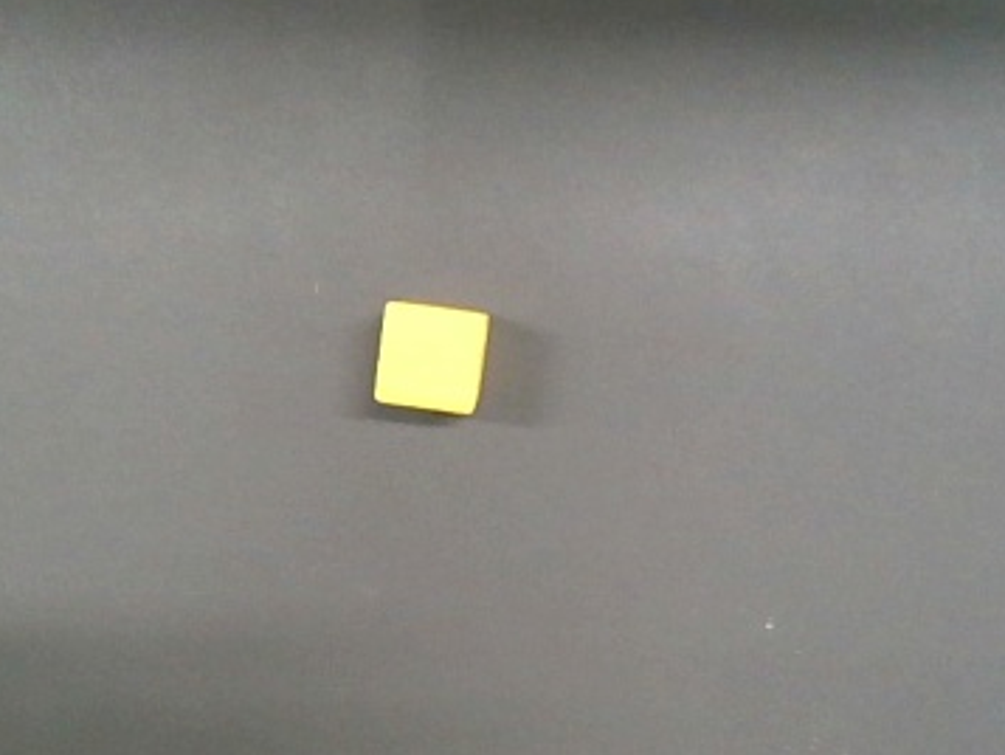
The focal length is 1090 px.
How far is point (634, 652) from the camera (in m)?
0.60
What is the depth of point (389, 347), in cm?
54.1
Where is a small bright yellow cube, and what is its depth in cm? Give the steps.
Position in the image: (434, 345)
Endpoints: (424, 410), (438, 307)
Apparent span = √((438 − 424)² + (410 − 307)²) = 104 px
Physical span ≈ 5.1 cm
Depth = focal length × physical span / apparent span = 1090 × 5.1 / 104 = 53.5 cm
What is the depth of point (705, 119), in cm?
56.8
